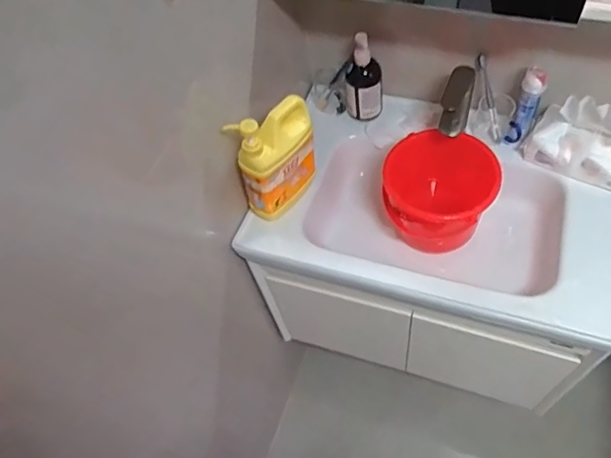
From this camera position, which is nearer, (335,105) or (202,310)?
(202,310)

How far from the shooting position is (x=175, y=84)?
0.659 m

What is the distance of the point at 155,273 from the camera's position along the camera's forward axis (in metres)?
0.778

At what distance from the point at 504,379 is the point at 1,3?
5.071 feet

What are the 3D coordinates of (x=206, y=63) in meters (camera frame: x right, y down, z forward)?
(-0.143, -0.245, 0.731)

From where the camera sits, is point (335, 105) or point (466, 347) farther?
point (466, 347)

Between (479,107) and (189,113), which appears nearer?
(189,113)

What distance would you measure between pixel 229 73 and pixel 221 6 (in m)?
0.106

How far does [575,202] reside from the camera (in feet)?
2.894

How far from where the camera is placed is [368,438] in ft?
5.034

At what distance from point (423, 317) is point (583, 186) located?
399 millimetres

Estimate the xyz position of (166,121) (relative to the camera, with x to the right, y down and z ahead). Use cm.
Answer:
(-18.3, -14.5, 66.6)

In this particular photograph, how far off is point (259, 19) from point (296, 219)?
1.227ft

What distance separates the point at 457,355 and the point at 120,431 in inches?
40.07

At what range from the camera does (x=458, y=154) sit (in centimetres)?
87.7

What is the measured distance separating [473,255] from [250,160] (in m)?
0.499

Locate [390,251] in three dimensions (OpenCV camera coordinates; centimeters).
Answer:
(18.5, 4.6, 104.0)

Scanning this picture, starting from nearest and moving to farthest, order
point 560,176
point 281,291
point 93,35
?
point 93,35 < point 560,176 < point 281,291

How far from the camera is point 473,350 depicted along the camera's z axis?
1490 millimetres

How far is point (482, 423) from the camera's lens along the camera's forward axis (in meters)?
1.480

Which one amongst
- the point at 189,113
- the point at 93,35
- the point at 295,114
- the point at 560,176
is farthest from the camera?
the point at 560,176

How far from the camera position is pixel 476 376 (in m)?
1.488

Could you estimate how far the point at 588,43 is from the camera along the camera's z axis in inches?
35.32
